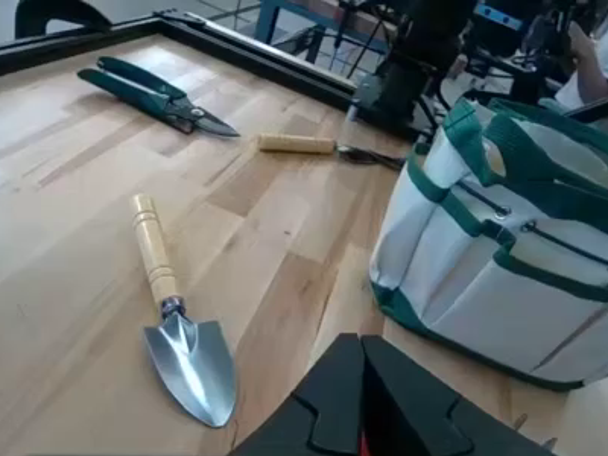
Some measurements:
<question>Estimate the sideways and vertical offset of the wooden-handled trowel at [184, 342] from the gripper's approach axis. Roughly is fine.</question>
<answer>left: 8 centimetres, down: 7 centimetres</answer>
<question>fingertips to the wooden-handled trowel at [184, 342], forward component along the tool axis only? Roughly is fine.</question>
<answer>approximately 15 centimetres</answer>
